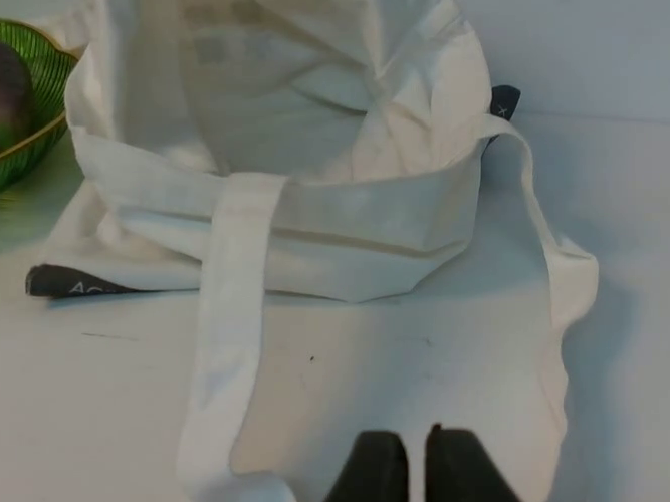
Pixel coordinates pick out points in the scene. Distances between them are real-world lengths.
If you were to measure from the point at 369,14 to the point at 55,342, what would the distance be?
0.753ft

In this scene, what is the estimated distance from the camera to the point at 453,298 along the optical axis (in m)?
0.417

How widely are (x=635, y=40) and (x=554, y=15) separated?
5.1 centimetres

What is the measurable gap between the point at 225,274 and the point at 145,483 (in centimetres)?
7.8

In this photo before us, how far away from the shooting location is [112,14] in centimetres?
43.2

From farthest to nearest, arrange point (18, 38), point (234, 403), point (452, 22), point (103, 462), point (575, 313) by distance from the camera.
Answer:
1. point (18, 38)
2. point (452, 22)
3. point (575, 313)
4. point (103, 462)
5. point (234, 403)

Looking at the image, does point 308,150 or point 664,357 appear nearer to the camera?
point 664,357

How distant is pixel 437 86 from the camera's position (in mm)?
484

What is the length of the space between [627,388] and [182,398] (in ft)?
0.582

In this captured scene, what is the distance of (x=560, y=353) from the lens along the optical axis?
35.8cm

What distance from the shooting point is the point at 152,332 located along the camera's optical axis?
0.397m

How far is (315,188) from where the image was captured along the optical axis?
1.219 ft

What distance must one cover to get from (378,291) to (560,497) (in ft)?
0.441

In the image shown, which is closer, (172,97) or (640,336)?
(640,336)

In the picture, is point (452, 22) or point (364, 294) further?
point (452, 22)

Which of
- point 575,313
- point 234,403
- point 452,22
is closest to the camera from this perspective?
point 234,403

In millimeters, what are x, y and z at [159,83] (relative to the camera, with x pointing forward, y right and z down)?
(481, -91, -87)

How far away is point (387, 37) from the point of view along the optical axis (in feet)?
1.585

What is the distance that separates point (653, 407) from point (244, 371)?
0.163 metres

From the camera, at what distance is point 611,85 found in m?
0.560

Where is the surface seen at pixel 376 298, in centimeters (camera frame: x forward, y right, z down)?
(41.7, 1.9, 2.2)

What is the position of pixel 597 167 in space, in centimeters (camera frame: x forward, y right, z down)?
(52.6, 15.3, -4.9)

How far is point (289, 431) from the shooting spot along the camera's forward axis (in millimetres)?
349
